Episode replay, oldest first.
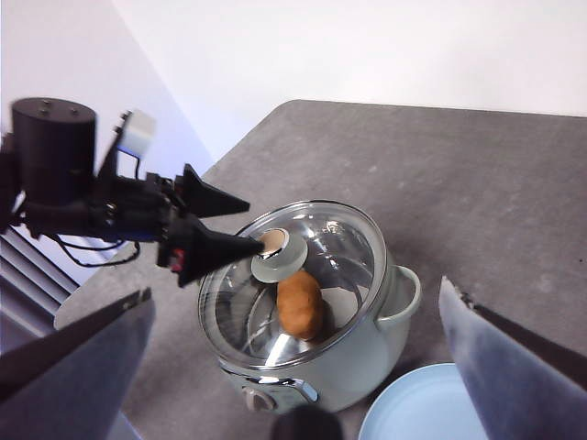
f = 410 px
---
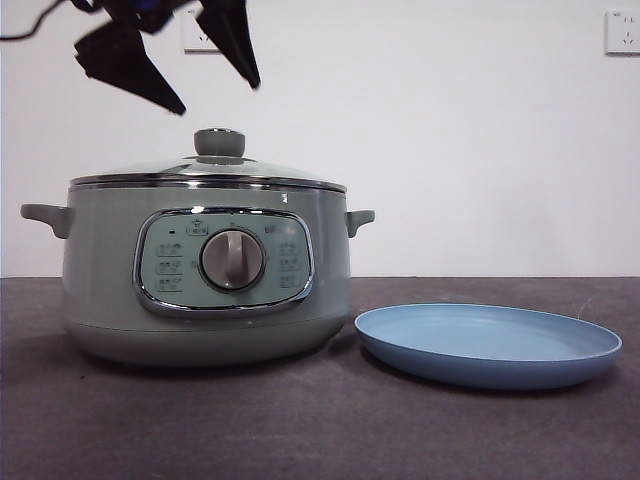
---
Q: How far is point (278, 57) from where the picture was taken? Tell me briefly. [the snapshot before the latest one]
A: About 42.1 inches.
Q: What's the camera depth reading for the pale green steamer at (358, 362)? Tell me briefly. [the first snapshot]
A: Around 17.0 inches.
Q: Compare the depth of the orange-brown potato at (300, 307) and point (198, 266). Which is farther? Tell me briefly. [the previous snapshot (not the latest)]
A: The orange-brown potato at (300, 307), by depth.
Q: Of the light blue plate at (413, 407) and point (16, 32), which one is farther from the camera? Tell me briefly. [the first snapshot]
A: The more distant is point (16, 32).
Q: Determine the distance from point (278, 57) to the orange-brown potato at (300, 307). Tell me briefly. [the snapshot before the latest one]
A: Roughly 30.8 inches.
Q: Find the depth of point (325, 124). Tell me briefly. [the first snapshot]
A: I'd estimate 38.7 inches.
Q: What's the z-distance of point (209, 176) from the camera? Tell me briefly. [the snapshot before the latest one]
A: Close to 39.7 inches.
